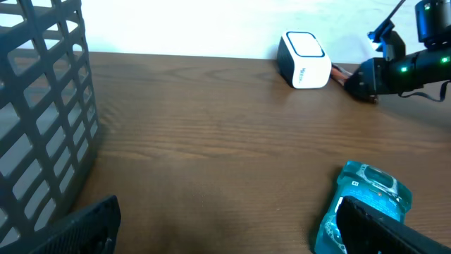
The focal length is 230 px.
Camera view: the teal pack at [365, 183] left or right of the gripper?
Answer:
right
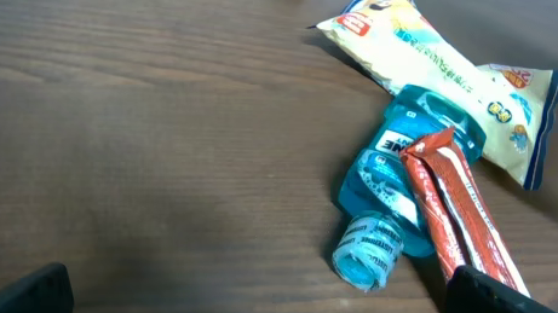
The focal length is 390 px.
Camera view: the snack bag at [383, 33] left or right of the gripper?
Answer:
right
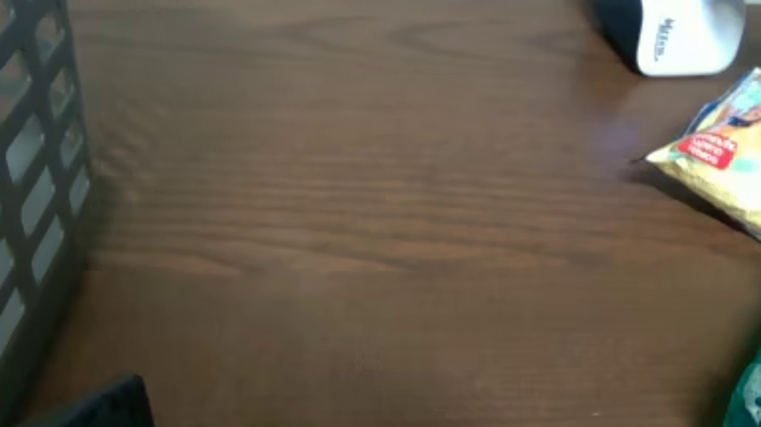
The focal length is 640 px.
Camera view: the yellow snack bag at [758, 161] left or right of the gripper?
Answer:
right
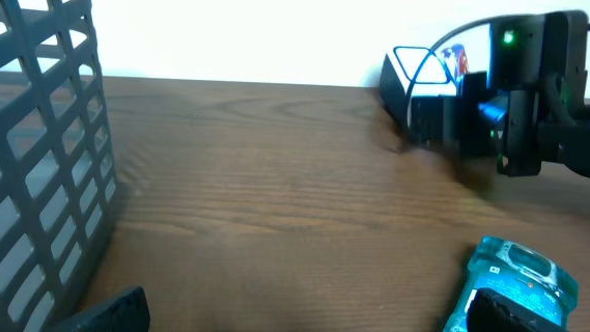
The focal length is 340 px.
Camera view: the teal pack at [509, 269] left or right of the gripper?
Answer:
right
